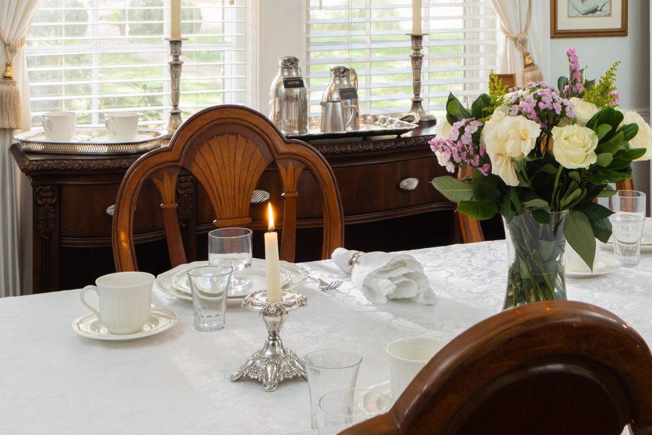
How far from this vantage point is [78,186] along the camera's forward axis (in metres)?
2.96

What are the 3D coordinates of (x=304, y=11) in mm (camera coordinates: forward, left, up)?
(3561, 79, 743)

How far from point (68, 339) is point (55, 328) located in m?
0.07

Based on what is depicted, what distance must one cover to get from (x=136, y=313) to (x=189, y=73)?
1954mm

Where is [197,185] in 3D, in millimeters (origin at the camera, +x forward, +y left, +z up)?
(3038, 384, 100)

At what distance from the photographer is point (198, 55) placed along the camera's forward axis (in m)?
3.50

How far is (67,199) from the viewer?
2973 millimetres

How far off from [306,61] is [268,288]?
217cm

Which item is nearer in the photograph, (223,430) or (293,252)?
(223,430)

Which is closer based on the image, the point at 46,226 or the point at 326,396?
the point at 326,396

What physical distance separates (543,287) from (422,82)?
7.71ft

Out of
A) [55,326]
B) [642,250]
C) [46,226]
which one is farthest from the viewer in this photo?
[46,226]

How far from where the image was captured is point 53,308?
184 cm

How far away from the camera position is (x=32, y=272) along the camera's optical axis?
10.4ft

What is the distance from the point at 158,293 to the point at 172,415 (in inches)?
22.8

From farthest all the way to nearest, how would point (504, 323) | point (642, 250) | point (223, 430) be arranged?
point (642, 250), point (223, 430), point (504, 323)

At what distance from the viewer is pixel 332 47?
12.0 feet

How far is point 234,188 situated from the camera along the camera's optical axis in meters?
2.29

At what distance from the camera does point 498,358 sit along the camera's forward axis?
2.34 ft

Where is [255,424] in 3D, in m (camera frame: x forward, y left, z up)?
(1.35, 0.09, -0.27)

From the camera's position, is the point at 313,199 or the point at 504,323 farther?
the point at 313,199

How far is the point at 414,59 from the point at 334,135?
565mm

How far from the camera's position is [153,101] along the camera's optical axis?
11.4 feet
